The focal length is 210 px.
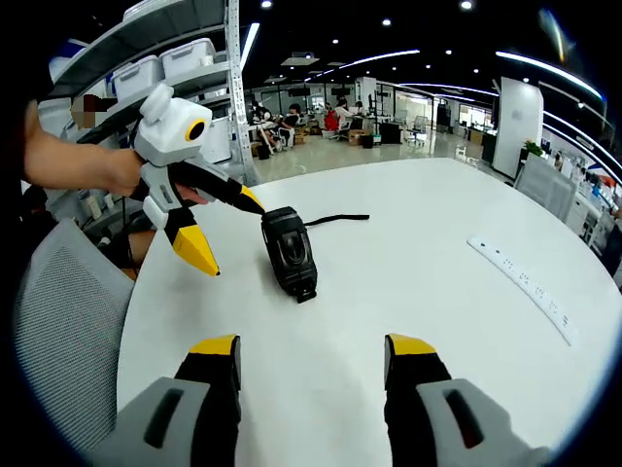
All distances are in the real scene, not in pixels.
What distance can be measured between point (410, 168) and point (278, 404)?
0.705m

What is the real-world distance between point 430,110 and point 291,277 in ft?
22.151

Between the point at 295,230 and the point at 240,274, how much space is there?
0.119 meters

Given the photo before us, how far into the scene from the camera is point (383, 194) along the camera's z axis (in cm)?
44.8

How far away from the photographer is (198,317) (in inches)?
8.40

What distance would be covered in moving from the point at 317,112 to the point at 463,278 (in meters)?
6.125

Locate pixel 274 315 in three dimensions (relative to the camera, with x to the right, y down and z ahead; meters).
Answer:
(-0.045, 0.084, 0.216)

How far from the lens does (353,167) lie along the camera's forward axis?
24.17 inches

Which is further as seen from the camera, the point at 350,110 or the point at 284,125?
the point at 350,110

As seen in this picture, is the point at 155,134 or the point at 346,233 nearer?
the point at 155,134

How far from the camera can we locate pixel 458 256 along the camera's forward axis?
265 millimetres

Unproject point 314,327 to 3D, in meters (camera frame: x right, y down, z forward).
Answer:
(0.000, 0.091, 0.202)

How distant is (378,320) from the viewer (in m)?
0.202

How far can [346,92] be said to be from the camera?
16.199 feet

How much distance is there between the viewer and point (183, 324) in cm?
20.3

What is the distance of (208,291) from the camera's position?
249 millimetres

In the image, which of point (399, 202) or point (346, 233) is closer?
point (346, 233)

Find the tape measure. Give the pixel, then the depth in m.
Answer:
[290,249], 0.208 m
